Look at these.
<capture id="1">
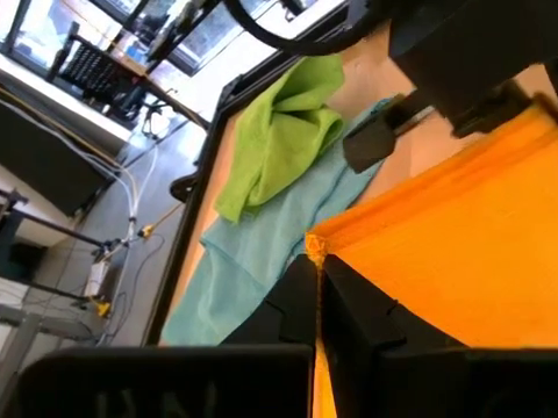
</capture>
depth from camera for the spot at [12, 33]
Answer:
3.94 m
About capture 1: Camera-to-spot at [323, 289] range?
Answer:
0.09 m
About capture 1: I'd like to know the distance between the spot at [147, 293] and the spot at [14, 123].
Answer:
3.06 m
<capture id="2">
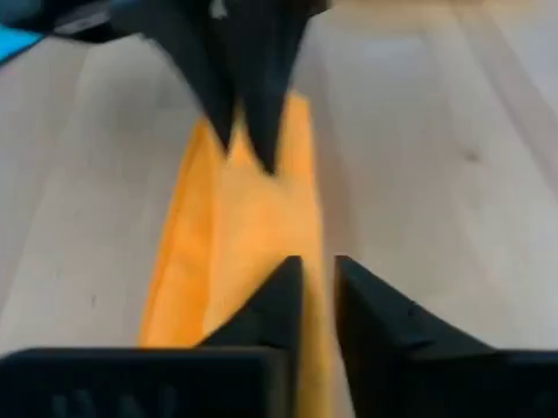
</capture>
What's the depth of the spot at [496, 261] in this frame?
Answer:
0.16 m
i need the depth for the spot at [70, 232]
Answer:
0.16 m
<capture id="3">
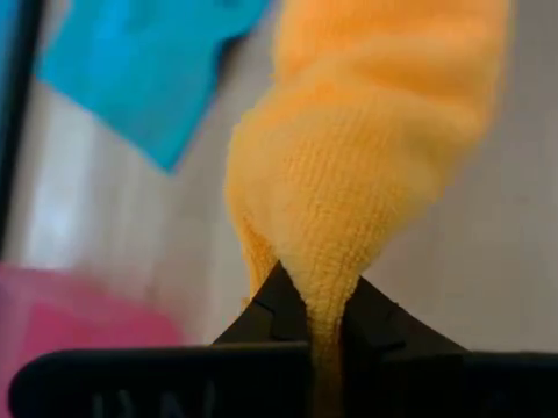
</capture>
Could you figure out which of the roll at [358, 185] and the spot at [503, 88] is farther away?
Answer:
The spot at [503, 88]
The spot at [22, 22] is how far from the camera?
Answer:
0.38 m
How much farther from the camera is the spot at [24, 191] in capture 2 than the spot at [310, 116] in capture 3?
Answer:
0.09 m
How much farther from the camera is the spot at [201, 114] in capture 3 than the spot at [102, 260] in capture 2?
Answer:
0.12 m
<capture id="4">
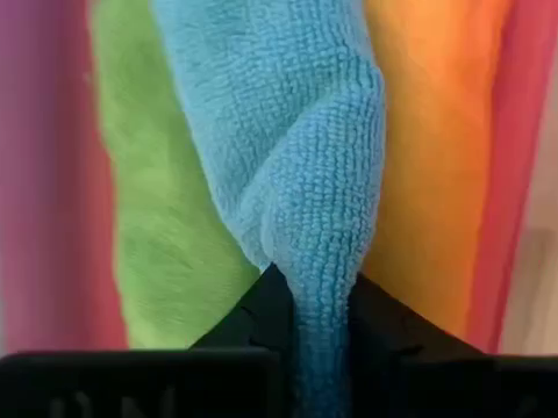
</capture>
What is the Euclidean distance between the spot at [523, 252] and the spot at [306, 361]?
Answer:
0.10 m
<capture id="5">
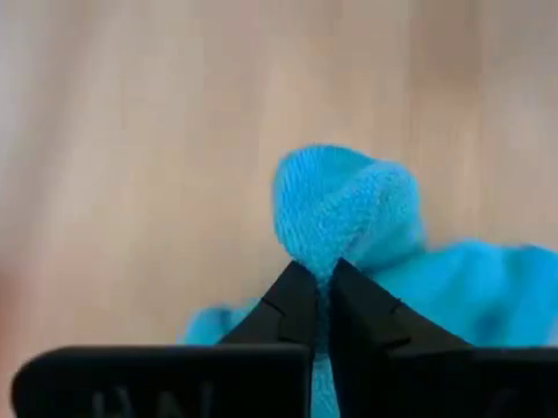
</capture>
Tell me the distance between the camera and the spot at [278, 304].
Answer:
0.07 m
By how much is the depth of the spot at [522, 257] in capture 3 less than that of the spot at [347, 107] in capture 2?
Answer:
0.03 m
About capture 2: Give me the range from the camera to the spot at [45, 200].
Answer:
0.17 m
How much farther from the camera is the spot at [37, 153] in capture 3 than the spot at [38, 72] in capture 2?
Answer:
0.13 m
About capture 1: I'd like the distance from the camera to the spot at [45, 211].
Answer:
4.68 m
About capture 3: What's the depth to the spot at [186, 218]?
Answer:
0.27 m
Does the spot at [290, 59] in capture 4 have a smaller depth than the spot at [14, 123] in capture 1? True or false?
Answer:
True
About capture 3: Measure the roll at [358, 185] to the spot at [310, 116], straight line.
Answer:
0.02 m
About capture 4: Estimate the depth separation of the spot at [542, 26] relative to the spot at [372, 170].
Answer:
0.03 m
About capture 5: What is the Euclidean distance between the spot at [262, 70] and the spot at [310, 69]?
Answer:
0.03 m
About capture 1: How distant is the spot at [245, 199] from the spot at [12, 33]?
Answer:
4.79 m
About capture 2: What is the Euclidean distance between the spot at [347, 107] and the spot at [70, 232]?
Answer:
0.15 m
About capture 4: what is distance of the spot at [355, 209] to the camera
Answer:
0.09 m
